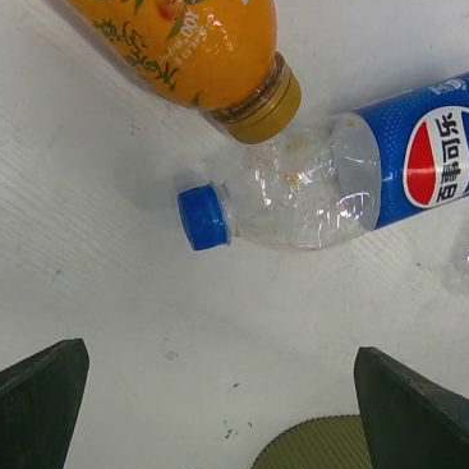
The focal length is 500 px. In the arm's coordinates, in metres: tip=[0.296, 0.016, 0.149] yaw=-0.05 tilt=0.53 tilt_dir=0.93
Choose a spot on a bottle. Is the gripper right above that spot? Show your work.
Bottle: at (335, 179)
Where the gripper would land: (149, 221)
Error right in the picture ≈ 0.082 m
Error up in the picture ≈ 0.027 m
Picture right, in the arm's axes = (cos(yaw), sin(yaw)) = (cos(-0.05), sin(-0.05)) = (0.999, -0.050)
Picture up, in the arm's axes = (-sin(yaw), cos(yaw)) = (0.050, 0.999)
Move = error right * picture right + error up * picture up = 0.082 * (0.999, -0.050) + 0.027 * (0.050, 0.999) = (0.083, 0.023) m
Target = tip + move = (0.296, 0.016) + (0.083, 0.023) = (0.379, 0.039) m
Distance to move = sqrt(0.083^2 + 0.023^2) = 0.086 m
Lined up (within 0.02 m)? 0.086 >= 0.02, so no
